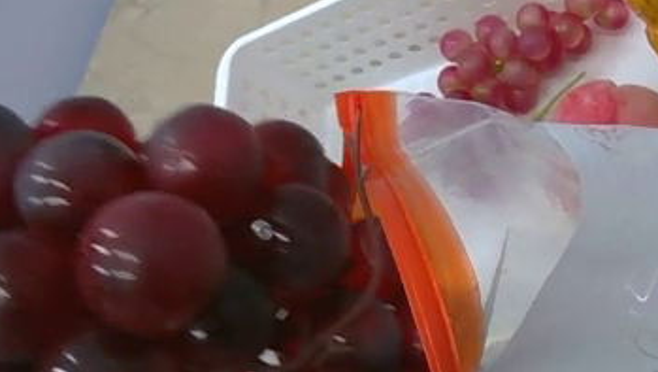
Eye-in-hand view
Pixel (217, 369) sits 14.1 centimeters from the camera.
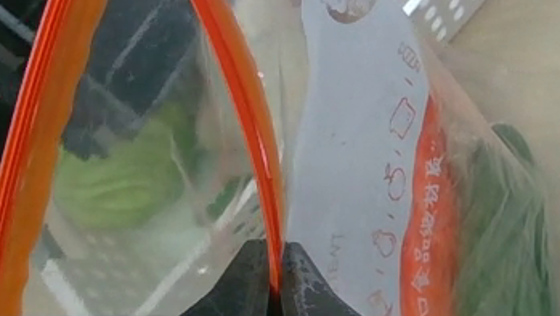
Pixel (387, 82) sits 16.5 centimeters from the camera.
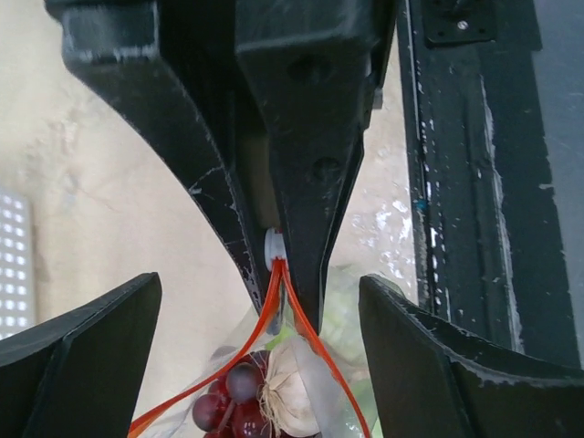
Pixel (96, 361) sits 9.4 centimeters from the camera.
